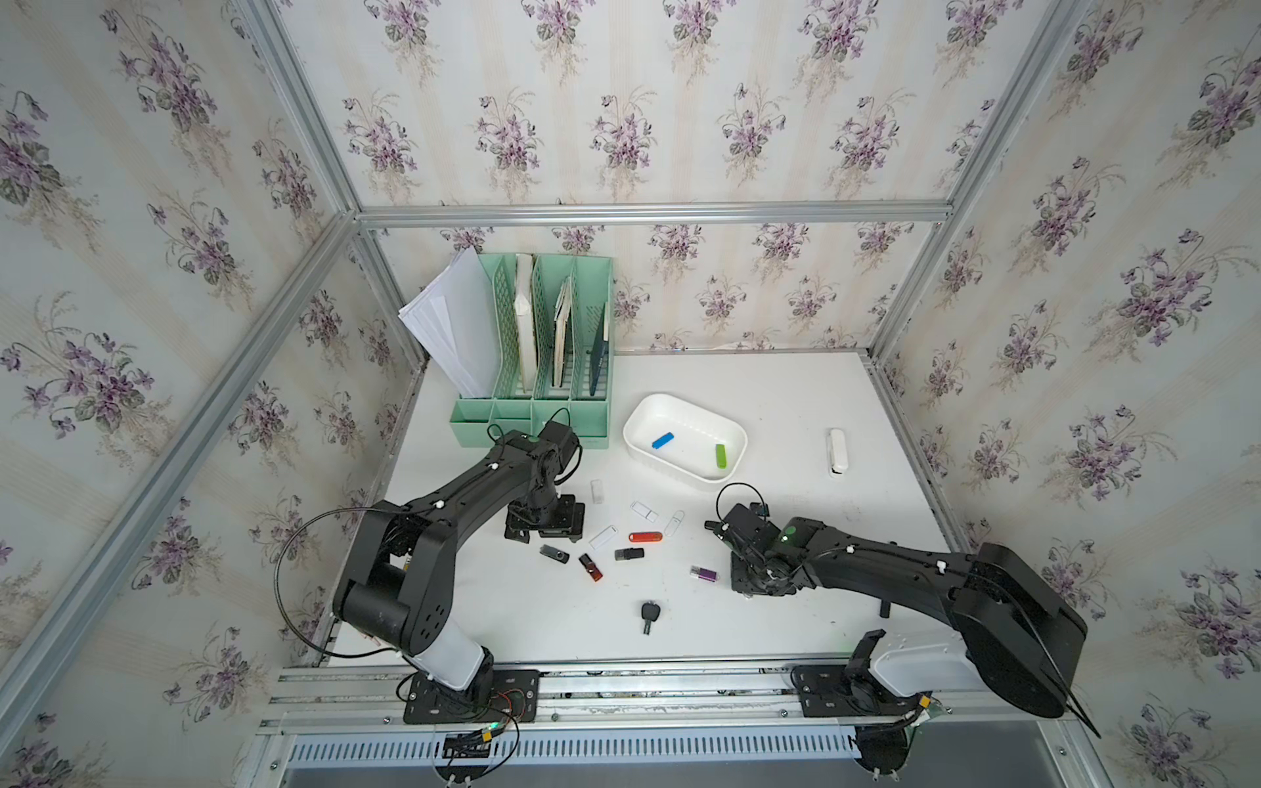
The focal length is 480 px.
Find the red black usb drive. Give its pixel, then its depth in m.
(588, 563), 0.877 m
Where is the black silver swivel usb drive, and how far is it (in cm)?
(561, 556), 88.7 cm
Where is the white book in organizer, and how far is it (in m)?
(523, 303), 0.947 m
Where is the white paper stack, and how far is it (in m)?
(457, 316), 0.977 m
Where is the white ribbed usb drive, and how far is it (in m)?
(644, 511), 0.947 m
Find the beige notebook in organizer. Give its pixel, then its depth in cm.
(561, 308), 102.3 cm
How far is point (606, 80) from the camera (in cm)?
82.2
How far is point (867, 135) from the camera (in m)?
0.89
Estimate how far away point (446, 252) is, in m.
1.03
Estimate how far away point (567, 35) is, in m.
0.77
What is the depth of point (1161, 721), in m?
0.62
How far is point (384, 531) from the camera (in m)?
0.46
